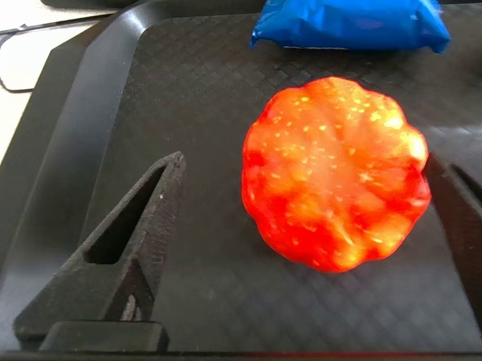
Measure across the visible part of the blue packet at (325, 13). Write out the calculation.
Actual size ≈ 11.1 cm
Endpoints: (261, 12), (440, 17)
Apparent size = √((440 - 261)² + (17 - 12)²) = 179 px
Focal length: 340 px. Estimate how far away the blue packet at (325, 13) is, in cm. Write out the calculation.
Depth = focal length · actual size / apparent size = 340 · 11.1 / 179 = 21.1 cm
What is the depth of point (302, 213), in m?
0.124
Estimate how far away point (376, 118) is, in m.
0.129
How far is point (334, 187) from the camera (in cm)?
12.6
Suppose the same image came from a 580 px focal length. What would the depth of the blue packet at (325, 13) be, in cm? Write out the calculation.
Depth = focal length · actual size / apparent size = 580 · 11.1 / 179 = 36.0 cm
